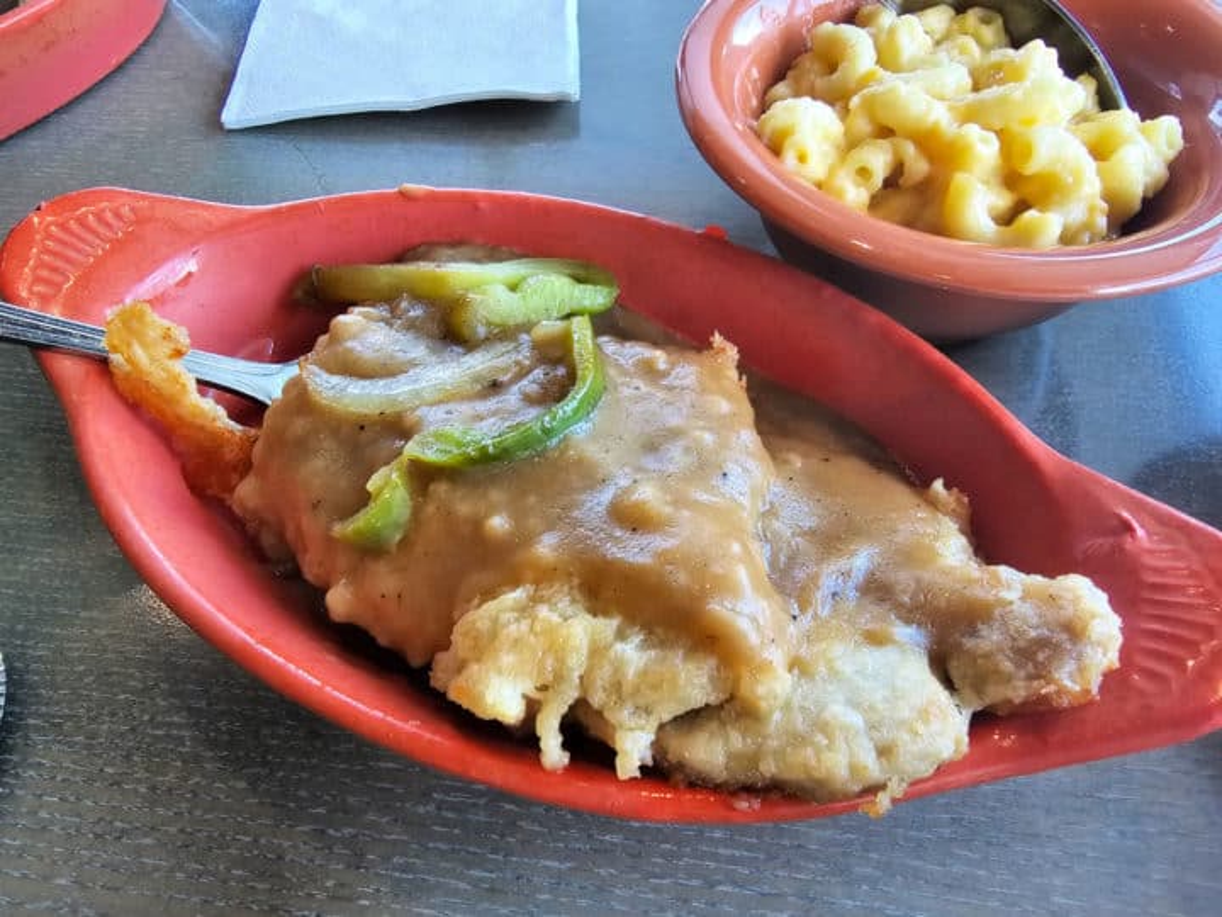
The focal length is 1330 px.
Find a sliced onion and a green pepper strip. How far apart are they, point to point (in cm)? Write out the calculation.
Sliced onion: at (418, 381), depth: about 28.7 cm
Green pepper strip: at (442, 279), depth: about 31.4 cm
Offset in the image plane: about 2.6 cm
Depth offset = 31.4 - 28.7 = 2.7 cm
Distance = sqrt(offset in the image plane^2 + depth offset^2) = sqrt(2.6^2 + 2.7^2) = 3.7 cm
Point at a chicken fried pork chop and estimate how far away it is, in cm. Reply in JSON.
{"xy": [645, 542], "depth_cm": 24.9}
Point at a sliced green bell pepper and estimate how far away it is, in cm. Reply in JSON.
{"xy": [525, 432], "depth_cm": 26.3}
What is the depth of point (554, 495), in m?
0.259
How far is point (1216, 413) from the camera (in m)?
0.363
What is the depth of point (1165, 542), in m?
0.266
